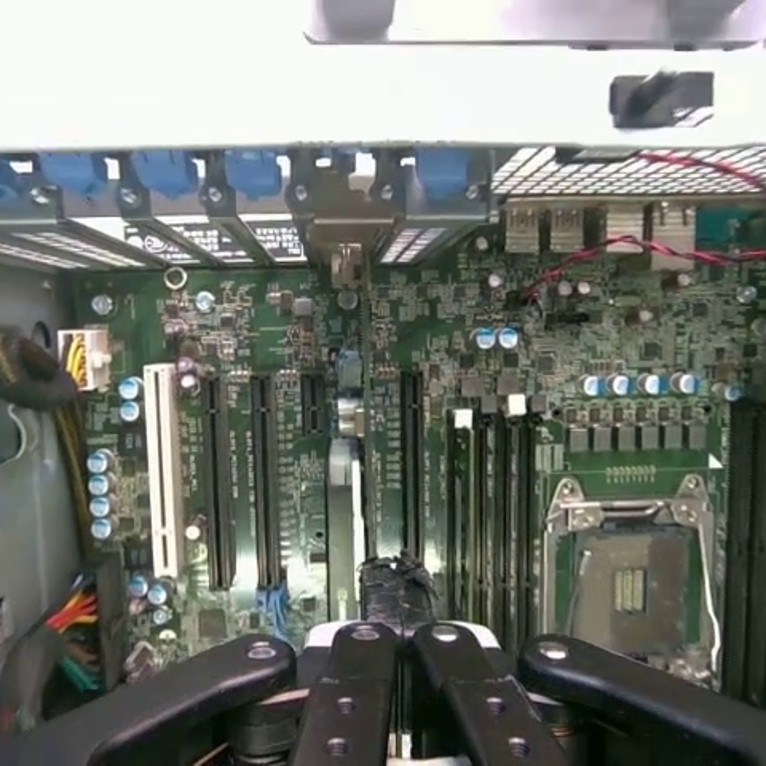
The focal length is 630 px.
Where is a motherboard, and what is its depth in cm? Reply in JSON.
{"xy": [503, 407], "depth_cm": 25.4}
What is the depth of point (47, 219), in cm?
14.8
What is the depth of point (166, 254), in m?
0.22
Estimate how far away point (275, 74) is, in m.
0.11
